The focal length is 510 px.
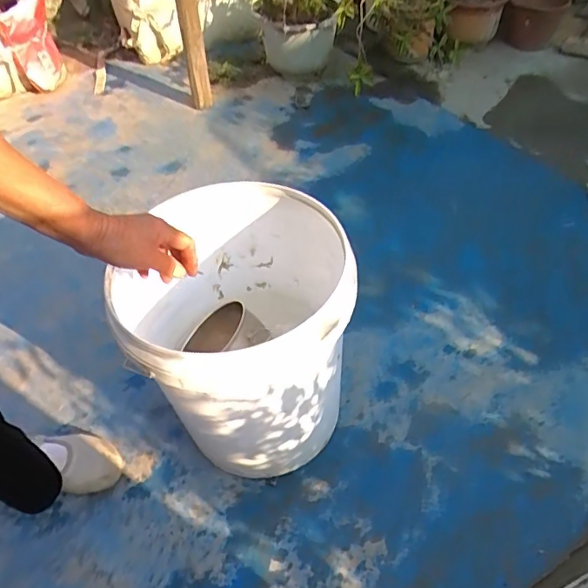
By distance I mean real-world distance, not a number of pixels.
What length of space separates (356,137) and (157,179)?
55.2 cm

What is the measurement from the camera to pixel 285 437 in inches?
28.35

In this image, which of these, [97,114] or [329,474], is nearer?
[329,474]

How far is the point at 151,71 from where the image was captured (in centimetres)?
159.3

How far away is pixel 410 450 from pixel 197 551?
1.216 ft

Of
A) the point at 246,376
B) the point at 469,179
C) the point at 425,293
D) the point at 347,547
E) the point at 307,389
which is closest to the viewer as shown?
the point at 246,376

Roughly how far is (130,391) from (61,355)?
0.180 metres

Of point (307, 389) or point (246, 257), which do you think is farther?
point (246, 257)

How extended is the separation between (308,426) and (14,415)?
0.542 metres

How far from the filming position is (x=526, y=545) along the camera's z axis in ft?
2.407

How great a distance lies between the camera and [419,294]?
1055mm

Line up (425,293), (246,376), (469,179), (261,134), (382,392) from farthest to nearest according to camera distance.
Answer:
(261,134)
(469,179)
(425,293)
(382,392)
(246,376)

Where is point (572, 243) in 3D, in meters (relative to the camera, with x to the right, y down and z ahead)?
(0.643, -0.115, 1.167)

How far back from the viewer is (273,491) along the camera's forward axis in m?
0.810

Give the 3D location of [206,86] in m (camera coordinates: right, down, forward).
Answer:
(-0.257, -0.611, 1.490)

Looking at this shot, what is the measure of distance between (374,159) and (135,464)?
949mm

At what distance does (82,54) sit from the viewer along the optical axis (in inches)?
68.45

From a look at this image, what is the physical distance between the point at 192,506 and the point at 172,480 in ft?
0.188

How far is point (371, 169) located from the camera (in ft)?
4.412

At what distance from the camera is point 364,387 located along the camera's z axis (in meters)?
0.922

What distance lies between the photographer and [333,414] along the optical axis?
32.68 inches

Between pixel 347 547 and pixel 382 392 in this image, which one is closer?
pixel 347 547

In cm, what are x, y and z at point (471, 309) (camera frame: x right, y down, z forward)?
(36.1, 3.1, 103.3)
